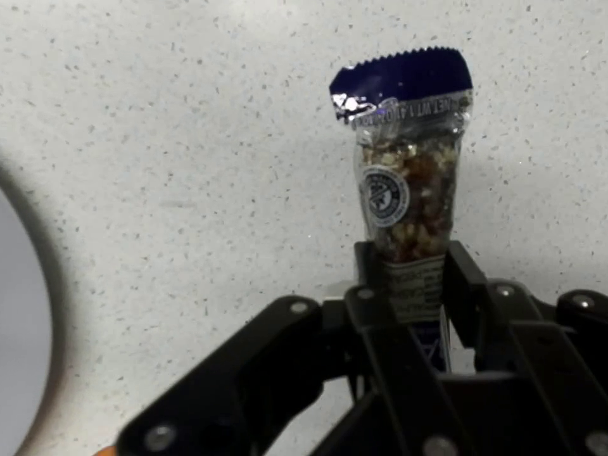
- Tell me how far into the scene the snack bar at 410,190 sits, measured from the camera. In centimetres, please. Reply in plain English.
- The snack bar at 410,190 is at a depth of 13.9 cm.
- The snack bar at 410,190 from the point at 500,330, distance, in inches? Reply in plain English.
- The point at 500,330 lies at a distance from the snack bar at 410,190 of about 2.0 in.
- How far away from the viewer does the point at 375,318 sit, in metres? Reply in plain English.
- Relative to the camera, the point at 375,318 sits at a depth of 0.111 m.
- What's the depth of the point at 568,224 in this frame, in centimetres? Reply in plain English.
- The point at 568,224 lies at roughly 28.4 cm from the camera.
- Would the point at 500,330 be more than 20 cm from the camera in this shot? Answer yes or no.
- no
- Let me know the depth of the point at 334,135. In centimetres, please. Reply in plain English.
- Measured from the camera, the point at 334,135 is 25.6 cm away.
